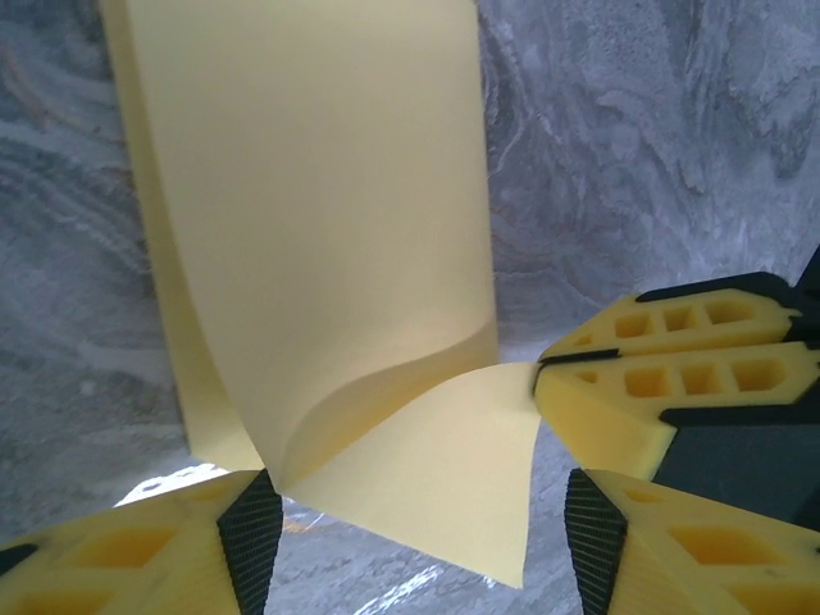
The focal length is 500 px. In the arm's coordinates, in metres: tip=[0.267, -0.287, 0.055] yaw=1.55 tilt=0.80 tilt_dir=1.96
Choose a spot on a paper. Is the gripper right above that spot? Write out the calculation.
Paper: pixel (305, 133)
Spot straight below the gripper: (308, 433)
Error right in the picture ≈ 0.002 m
Error up in the picture ≈ 0.070 m
Picture right, in the arm's axes = (cos(yaw), sin(yaw)) = (cos(1.55), sin(1.55)) = (0.021, 1.000)
Picture up, in the arm's axes = (-sin(yaw), cos(yaw)) = (-1.000, 0.021)
Move = error right × picture right + error up × picture up = 0.002 × (0.021, 1.000) + 0.070 × (-1.000, 0.021) = (-0.070, 0.003) m
Goal = tip + move = (0.267, -0.287) + (-0.070, 0.003) = (0.197, -0.284) m
Length of the move = √((-0.070)² + 0.003²) = 0.070 m
Lined up (within 0.02 m)? 0.070 ≥ 0.02, so no
